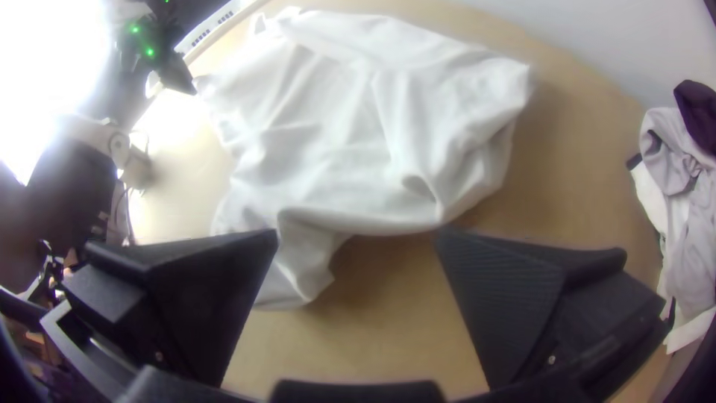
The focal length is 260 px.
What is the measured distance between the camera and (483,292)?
0.227ft

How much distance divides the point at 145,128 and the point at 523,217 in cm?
78.4

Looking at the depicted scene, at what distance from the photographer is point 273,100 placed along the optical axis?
14.84 inches

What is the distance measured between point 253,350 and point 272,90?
0.374m

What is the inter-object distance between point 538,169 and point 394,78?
0.670 feet

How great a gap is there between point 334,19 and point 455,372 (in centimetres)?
54.6

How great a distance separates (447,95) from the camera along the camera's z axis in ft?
0.857

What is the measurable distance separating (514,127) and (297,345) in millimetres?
343

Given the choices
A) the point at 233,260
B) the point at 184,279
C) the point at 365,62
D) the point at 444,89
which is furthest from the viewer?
the point at 365,62

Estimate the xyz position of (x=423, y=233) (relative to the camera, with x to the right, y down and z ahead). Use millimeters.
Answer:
(62, 61, 238)

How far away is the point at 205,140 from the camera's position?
379 millimetres

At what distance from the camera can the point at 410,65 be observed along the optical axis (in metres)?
0.316

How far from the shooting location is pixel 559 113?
10.14 inches

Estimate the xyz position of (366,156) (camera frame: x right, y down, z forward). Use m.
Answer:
(0.009, -0.016, 0.279)

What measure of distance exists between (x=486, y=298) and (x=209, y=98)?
53.6 centimetres

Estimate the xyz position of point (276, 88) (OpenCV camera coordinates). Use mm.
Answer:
(-135, -135, 390)

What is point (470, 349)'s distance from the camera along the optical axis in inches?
6.88

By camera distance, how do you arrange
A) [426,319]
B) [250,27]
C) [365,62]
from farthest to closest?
1. [250,27]
2. [365,62]
3. [426,319]

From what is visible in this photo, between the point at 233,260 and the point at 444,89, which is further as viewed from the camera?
the point at 444,89

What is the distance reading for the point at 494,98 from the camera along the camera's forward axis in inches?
9.64

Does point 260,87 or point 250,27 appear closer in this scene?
point 260,87

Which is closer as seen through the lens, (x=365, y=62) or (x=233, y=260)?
(x=233, y=260)

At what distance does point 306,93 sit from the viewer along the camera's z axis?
0.365m
